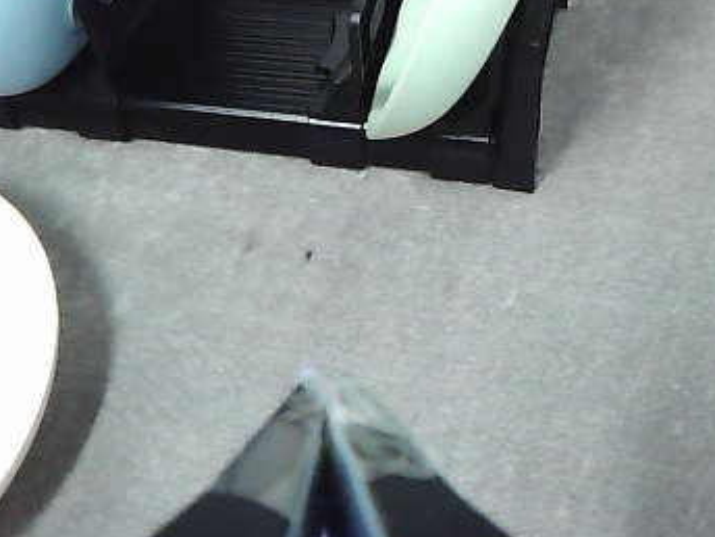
What distance is the spot at pixel [551, 340] from the camera at, in inches? Format: JSON
Answer: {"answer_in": 13.2}
Tell me the distance from the viewpoint to the spot at pixel [526, 400]. [inches] Format: JSON
Answer: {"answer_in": 12.8}
So how far away from us is the spot at pixel [50, 84] in this picture, in inches? Format: JSON
Answer: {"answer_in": 16.0}
